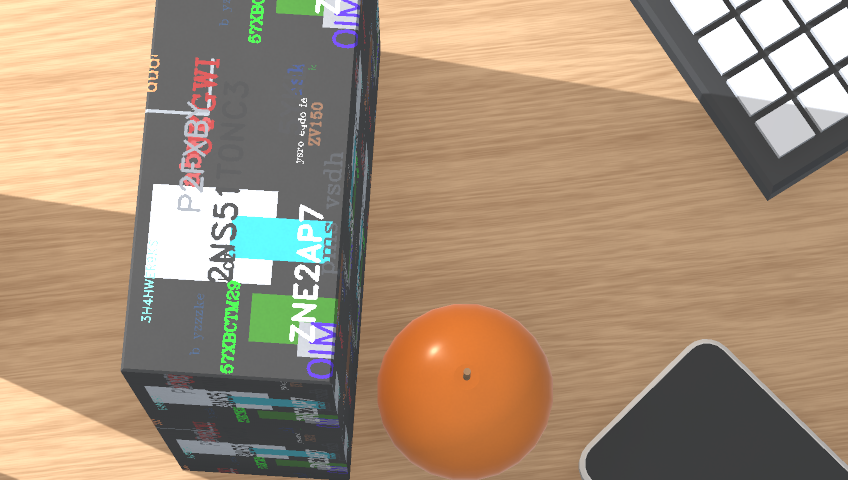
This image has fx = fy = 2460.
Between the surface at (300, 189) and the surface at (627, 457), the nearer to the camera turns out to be the surface at (300, 189).
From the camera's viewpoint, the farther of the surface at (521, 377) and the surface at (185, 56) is the surface at (521, 377).
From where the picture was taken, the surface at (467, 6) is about 94.2 cm away.
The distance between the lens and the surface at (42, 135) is 92.9 cm.
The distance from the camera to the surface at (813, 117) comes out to 91.4 cm.
